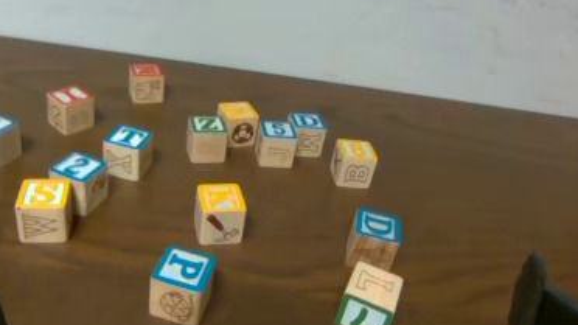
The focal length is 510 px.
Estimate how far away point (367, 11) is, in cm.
57.7
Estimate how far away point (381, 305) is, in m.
0.286
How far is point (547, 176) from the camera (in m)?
0.506
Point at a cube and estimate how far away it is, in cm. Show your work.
Location: (184, 272)
Endpoints: (171, 321), (190, 251)
Size in the image = √((190 - 171)² + (321 - 251)²) = 73 px
Physical size ≈ 4.1 cm
Distance = focal length × physical size / size in the image = 510 × 4.1 / 73 = 28.6 cm
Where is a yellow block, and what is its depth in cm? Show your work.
Location: (45, 193)
Endpoints: (19, 193), (69, 193)
Size in the image = 69 - 19 = 50 px
Physical size ≈ 3.1 cm
Distance = focal length × physical size / size in the image = 510 × 3.1 / 50 = 31.6 cm
